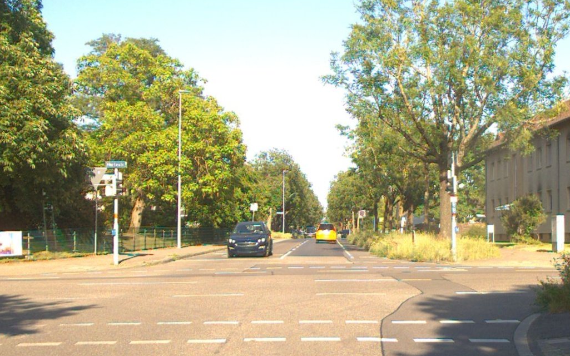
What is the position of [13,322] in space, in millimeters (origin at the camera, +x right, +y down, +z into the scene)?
(-4146, 2126, 14056)

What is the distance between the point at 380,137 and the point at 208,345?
53951 mm

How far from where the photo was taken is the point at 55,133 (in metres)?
32.7

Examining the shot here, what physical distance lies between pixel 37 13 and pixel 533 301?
2634 centimetres

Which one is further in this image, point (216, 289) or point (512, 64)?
point (512, 64)

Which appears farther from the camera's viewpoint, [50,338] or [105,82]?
[105,82]

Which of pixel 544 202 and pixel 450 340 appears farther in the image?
pixel 544 202

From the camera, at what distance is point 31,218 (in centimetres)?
3912

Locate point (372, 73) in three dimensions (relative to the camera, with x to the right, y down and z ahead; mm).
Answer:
(3922, -4468, 40390)

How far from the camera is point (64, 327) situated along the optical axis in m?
13.2

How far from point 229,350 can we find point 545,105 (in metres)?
33.8

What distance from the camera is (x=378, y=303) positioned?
15.7 meters

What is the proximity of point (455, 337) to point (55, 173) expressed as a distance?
75.0ft

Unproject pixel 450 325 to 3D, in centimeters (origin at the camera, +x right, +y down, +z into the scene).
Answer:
(235, 200, 1256)

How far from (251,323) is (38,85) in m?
19.8

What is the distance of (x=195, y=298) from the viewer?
1775cm

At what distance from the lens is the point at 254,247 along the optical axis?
3668 centimetres

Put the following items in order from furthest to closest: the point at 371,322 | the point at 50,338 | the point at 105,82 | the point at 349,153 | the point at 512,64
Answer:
the point at 349,153
the point at 105,82
the point at 512,64
the point at 371,322
the point at 50,338

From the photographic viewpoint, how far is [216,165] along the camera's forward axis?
175 feet

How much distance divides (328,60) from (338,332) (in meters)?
27.5

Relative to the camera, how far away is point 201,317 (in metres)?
13.9

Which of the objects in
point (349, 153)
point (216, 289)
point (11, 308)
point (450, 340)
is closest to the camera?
point (450, 340)

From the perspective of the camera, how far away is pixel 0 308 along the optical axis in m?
16.6
